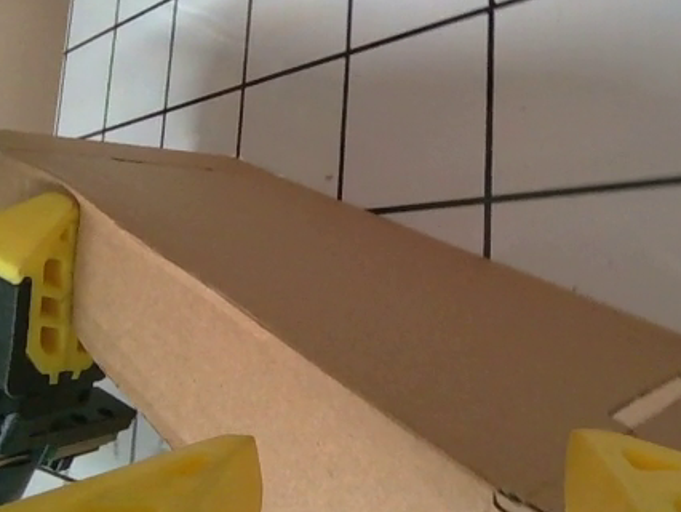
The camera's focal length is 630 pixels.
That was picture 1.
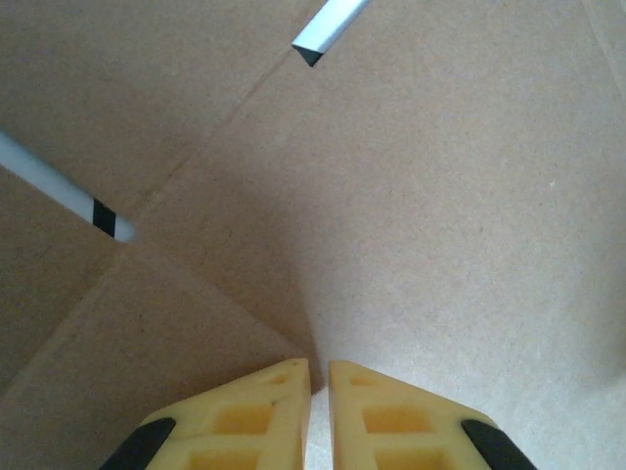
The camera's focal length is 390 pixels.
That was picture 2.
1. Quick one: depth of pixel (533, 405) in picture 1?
5.7 inches from the camera.
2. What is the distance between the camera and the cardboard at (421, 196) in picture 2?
Depth: 4.2 inches.
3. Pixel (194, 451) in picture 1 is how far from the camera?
Approximately 3.4 inches.
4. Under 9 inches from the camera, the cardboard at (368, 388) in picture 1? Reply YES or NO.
YES
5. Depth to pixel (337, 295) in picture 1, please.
Somewhere near 7.7 inches.
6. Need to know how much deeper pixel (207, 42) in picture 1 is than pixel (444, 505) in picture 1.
Pixel (207, 42) in picture 1 sits 14.5 inches further back.
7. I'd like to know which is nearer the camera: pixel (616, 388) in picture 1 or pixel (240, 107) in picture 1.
I'd say pixel (616, 388) in picture 1.
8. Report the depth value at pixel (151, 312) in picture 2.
Around 3.1 inches.
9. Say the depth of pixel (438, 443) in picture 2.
Roughly 2.3 inches.
